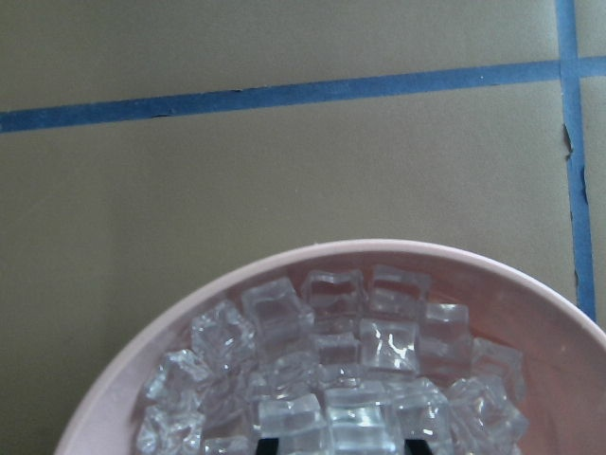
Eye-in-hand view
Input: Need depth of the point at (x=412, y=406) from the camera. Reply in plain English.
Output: Around 6.9 inches.
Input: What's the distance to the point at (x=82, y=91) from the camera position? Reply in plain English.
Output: The camera is 8.5 inches from the point at (x=82, y=91).
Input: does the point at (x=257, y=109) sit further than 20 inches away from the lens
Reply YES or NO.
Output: NO.
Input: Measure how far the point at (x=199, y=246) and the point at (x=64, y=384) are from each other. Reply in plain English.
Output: Straight line: 3.8 inches.
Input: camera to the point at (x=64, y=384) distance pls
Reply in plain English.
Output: 8.7 inches.
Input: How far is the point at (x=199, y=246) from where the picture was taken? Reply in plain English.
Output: Approximately 8.7 inches.
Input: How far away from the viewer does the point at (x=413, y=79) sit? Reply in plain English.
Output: Approximately 8.8 inches.
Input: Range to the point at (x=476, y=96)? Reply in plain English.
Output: Roughly 8.9 inches.
